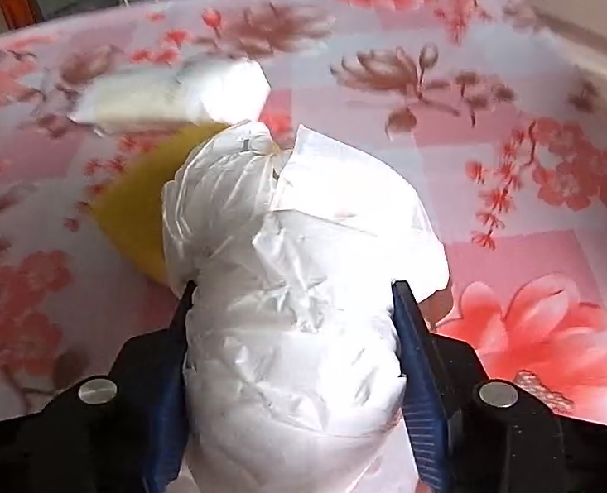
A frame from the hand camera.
Comparing how far the crumpled white plastic bag seen at (294, 329) and pixel (467, 141) are from the camera, the farther is pixel (467, 141).
The direct distance between the crumpled white plastic bag seen at (294, 329) and pixel (455, 408) works out to 34 mm.
Pixel (357, 76) is more remote from the camera than pixel (455, 408) by 185 mm.
The image puts pixel (350, 318) at a depth of 102 mm.
Pixel (188, 267) has a depth from the camera of 123 mm.
The z-distance from the camera to pixel (229, 231) is 117 mm.
Measured in 3D, the distance from pixel (188, 267) to pixel (229, 231) is 16 mm.
The scene depth at pixel (266, 204) is 116 mm.
